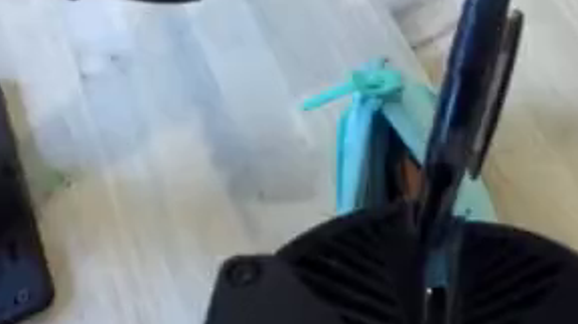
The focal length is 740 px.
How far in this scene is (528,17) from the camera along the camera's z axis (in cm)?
50.2

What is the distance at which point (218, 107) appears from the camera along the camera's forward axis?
0.55 meters

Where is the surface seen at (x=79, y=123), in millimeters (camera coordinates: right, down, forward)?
(-149, -28, 575)

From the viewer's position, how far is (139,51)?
1.928 feet

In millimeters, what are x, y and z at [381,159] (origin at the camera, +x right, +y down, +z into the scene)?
(51, -1, 400)

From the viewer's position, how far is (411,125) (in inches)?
15.39

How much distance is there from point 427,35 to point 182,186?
0.662ft

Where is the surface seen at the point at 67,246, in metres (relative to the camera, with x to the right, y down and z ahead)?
(-0.146, 0.057, 0.536)

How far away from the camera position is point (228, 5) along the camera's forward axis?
22.89 inches

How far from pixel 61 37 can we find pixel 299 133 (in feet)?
0.72

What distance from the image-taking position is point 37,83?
602 mm

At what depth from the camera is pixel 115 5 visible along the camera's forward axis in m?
0.61

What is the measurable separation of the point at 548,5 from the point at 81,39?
35.7 cm

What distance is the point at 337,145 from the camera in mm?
500

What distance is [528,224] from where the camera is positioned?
1.456 ft
